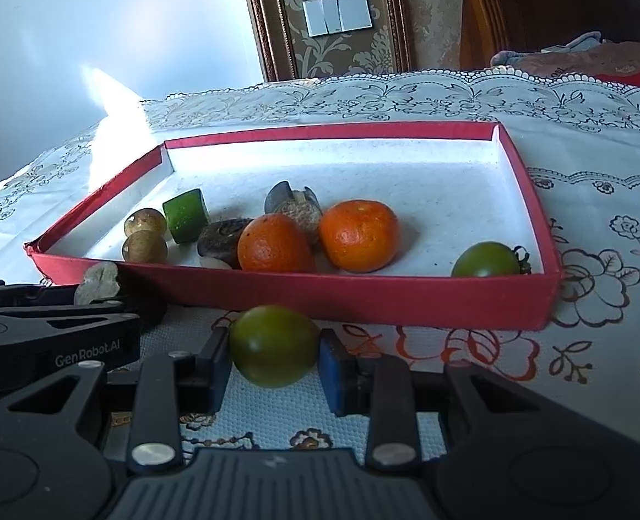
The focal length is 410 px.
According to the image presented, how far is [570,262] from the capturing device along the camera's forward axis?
20.2 cm

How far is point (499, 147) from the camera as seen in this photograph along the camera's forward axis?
29.0 cm

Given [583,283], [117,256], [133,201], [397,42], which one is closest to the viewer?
[583,283]

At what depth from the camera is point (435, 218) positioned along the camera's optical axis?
0.839 ft

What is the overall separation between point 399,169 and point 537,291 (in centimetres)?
18.2

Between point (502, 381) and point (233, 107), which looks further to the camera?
point (233, 107)

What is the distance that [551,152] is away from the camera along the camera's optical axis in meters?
0.312

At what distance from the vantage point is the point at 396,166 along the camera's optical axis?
320 millimetres

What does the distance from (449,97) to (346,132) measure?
232 millimetres

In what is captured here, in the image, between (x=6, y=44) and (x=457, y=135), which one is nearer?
(x=457, y=135)

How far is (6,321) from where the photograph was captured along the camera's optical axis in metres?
0.112

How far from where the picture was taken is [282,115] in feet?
1.628

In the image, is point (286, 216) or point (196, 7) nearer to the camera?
point (286, 216)

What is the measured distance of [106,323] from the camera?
0.139 metres

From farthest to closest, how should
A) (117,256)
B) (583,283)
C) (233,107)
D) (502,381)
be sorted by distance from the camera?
(233,107) > (117,256) > (583,283) > (502,381)

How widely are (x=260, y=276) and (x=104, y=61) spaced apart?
0.868 meters

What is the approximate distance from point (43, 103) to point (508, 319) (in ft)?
3.277

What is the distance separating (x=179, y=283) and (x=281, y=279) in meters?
0.060

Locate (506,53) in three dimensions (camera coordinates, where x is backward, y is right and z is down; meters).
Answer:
(-0.960, 0.542, -0.563)

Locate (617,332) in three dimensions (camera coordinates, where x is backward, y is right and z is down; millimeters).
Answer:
(-157, 144, 36)

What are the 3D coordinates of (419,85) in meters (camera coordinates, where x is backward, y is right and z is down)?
(-0.519, 0.143, -0.237)

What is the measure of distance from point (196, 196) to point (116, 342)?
14.4 cm

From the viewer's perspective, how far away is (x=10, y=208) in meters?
0.404
